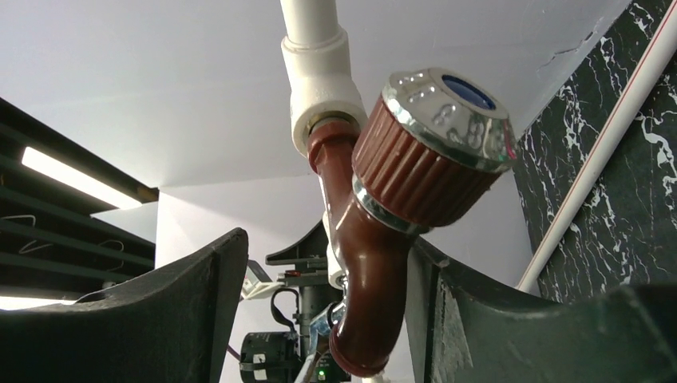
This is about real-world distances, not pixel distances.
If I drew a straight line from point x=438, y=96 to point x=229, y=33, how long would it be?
Approximately 0.504 meters.
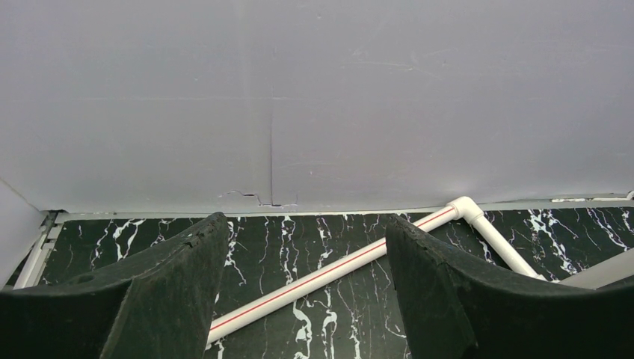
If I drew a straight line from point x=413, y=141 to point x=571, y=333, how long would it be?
Approximately 0.462 meters.
